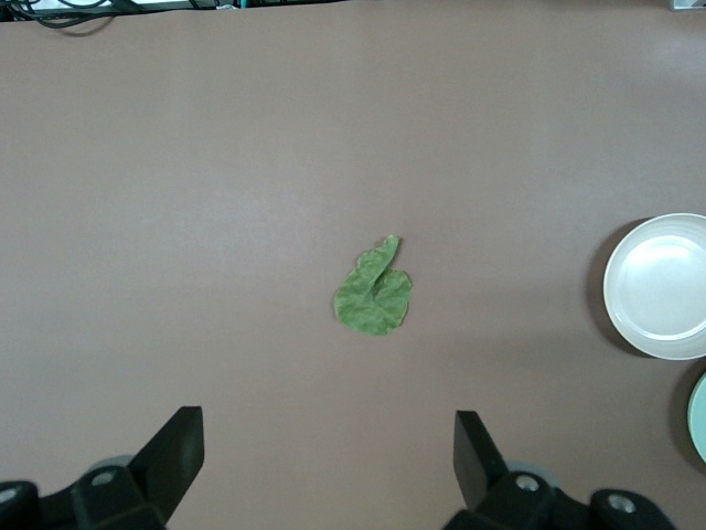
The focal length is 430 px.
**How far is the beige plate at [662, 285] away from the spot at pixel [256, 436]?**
0.622 m.

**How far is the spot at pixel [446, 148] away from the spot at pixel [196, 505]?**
0.651 m.

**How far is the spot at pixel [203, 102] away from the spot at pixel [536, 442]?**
0.694 m.

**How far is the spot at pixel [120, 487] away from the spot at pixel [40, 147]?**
0.723 m.

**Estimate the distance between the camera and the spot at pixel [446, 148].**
0.607 m.

